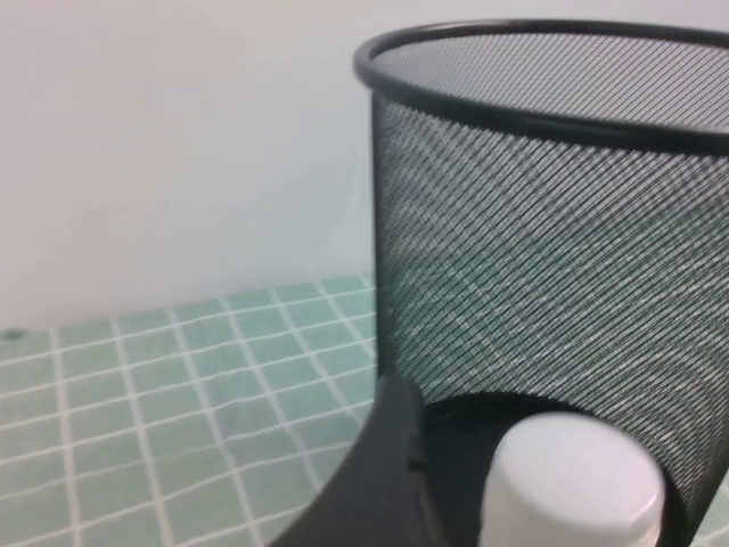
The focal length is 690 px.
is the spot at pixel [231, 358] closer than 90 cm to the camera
yes
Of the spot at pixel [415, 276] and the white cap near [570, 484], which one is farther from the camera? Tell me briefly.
The spot at pixel [415, 276], it's more distant.
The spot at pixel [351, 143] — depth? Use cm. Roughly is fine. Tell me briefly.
64 cm or so.
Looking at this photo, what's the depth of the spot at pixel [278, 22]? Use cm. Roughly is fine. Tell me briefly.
57 cm, roughly.
